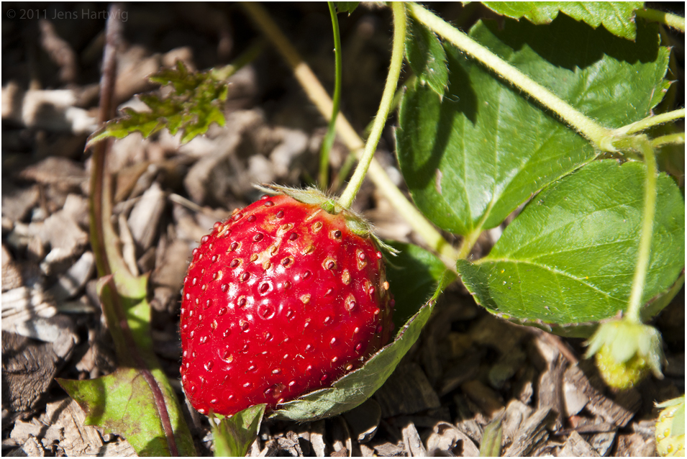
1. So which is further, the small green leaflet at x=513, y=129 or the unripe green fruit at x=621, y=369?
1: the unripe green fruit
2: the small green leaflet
2
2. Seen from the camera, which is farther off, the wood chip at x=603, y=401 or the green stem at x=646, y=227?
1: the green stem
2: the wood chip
2
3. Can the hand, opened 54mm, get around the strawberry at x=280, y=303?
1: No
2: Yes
2
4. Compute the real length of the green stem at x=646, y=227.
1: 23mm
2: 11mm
1
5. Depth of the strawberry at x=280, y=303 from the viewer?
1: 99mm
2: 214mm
1
